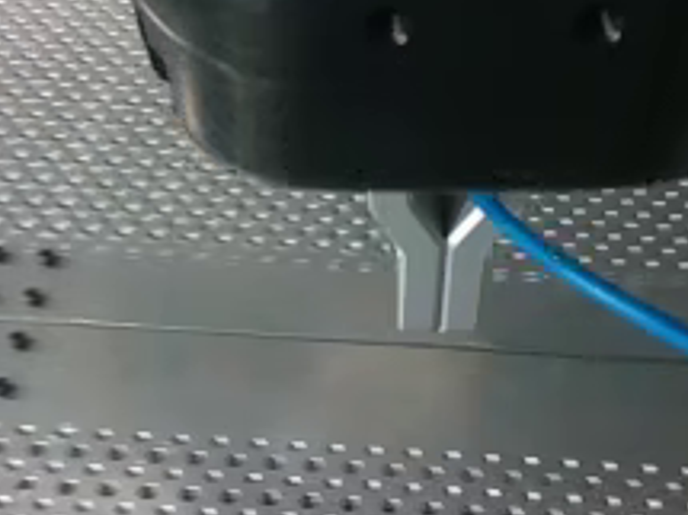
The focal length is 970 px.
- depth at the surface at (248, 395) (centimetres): 52
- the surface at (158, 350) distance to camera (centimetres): 54
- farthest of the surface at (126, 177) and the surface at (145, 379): surface at (126, 177)
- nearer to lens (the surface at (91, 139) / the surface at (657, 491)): surface at (657, 491)
